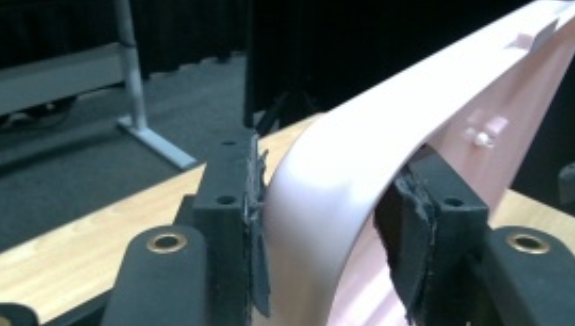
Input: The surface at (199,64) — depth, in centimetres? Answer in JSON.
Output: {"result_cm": 267.9}
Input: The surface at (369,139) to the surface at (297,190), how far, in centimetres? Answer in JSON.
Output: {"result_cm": 1.8}
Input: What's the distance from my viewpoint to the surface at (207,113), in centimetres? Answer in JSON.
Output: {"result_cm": 216.9}
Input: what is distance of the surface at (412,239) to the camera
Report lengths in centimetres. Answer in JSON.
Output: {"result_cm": 8.6}
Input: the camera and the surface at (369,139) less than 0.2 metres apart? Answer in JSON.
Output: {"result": true}
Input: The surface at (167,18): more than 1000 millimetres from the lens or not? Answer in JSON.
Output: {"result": true}
